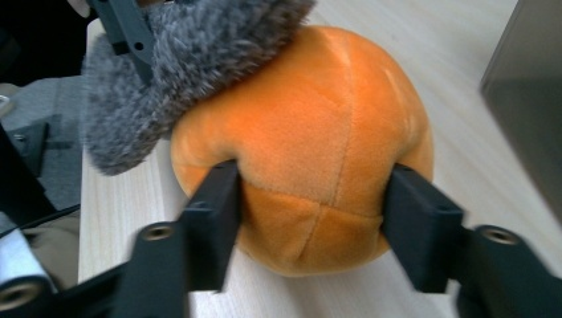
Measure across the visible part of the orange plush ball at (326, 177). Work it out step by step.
Real span ≈ 7.1 cm
Opposite edges: (253, 75), (381, 252)
Span in the image = √((381 - 253)² + (252 - 75)²) = 218 px
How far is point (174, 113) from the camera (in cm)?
11.9
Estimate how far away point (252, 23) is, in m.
0.09
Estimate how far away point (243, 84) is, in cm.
8.9
